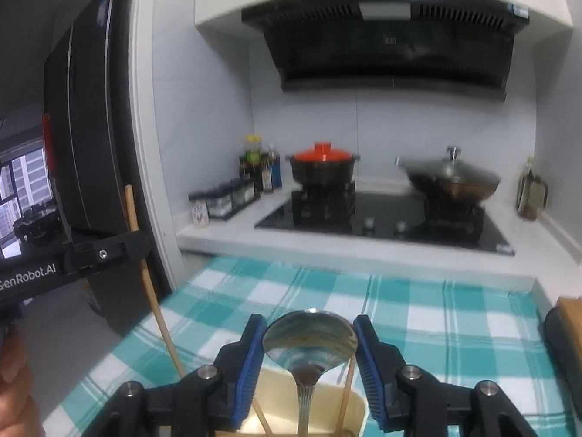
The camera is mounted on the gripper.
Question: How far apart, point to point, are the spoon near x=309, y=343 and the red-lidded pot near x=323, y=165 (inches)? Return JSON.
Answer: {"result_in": 29.1}

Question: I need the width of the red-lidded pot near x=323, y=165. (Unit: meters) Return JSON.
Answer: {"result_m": 0.201}

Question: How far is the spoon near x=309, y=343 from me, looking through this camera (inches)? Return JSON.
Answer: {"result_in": 4.0}

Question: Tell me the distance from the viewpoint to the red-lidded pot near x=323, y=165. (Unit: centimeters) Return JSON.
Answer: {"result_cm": 78.0}

